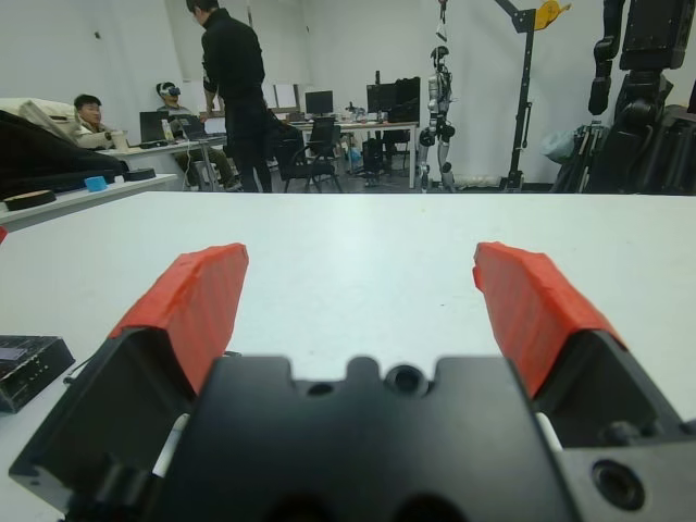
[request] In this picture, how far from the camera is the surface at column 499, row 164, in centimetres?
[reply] 293.7 cm
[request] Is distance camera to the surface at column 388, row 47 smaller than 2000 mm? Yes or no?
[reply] no
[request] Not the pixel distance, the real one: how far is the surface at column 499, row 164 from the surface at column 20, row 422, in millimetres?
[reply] 3325 mm
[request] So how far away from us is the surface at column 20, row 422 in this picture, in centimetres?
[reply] 19.8 cm
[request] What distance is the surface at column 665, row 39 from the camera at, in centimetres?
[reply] 100.5 cm
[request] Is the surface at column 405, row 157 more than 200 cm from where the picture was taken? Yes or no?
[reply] yes
